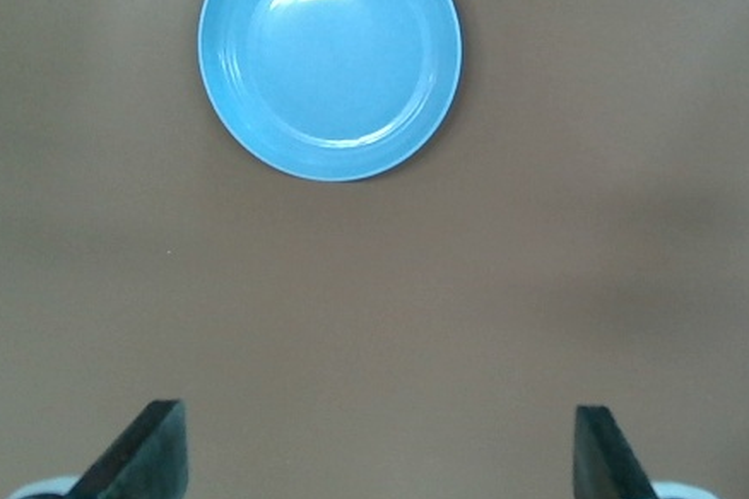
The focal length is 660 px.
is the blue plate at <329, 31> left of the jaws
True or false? True
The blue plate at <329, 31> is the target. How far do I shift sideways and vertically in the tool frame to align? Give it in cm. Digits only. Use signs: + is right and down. -6.4, -13.4
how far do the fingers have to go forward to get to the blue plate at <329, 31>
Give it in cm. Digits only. 36.9
